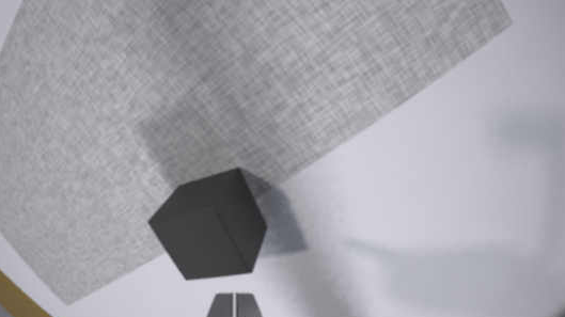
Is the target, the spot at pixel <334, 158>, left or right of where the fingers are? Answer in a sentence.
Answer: Relative to the gripper, the spot at pixel <334, 158> is on the right.
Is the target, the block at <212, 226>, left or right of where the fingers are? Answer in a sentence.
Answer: Relative to the gripper, the block at <212, 226> is on the left.
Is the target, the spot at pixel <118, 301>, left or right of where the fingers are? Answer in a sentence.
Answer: Relative to the gripper, the spot at pixel <118, 301> is on the left.
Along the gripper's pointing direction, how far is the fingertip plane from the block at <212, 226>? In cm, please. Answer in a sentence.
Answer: Looking down the gripper's axis, the fingertips are behind the block at <212, 226> by 4.6 cm.
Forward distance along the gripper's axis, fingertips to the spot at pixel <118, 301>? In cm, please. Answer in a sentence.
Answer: In the gripper's forward direction, the gap from the tips to the spot at pixel <118, 301> measures 15.4 cm.
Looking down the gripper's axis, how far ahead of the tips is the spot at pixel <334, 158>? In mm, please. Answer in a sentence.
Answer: Along the gripper's pointing direction, the spot at pixel <334, 158> lies ahead of the fingertips by 78 mm.
